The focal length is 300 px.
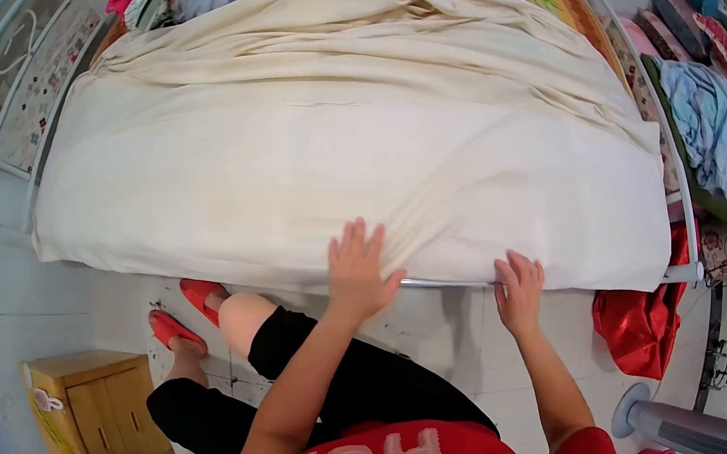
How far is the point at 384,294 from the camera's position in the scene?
0.44m

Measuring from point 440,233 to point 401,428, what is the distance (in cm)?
32.1

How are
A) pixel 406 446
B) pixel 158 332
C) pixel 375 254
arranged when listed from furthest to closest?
1. pixel 158 332
2. pixel 375 254
3. pixel 406 446

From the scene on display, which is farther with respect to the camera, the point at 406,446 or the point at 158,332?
the point at 158,332

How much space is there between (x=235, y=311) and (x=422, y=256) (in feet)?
1.08

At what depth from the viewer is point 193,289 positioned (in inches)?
31.55

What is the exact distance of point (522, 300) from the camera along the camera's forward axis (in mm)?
446

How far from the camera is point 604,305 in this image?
808 millimetres

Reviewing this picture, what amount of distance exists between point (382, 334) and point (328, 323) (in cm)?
49.5

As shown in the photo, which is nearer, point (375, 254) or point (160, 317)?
point (375, 254)

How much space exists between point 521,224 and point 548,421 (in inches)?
13.94

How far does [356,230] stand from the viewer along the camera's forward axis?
1.631ft

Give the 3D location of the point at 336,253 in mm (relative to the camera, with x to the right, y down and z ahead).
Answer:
(-43, 42, 485)

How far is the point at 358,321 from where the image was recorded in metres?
0.41

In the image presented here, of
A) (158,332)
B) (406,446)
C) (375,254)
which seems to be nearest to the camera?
(406,446)

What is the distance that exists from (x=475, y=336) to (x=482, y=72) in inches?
29.85

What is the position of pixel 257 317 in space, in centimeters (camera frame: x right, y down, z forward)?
(-16.8, 14.0, 43.4)

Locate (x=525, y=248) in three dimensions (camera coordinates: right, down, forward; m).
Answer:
(0.300, 0.038, 0.495)

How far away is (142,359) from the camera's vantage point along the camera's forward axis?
77.6cm

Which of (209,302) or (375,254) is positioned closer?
(375,254)

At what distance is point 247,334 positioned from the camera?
0.42 metres

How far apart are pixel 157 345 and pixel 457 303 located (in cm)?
106.0

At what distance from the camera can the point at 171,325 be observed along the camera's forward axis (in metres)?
0.79
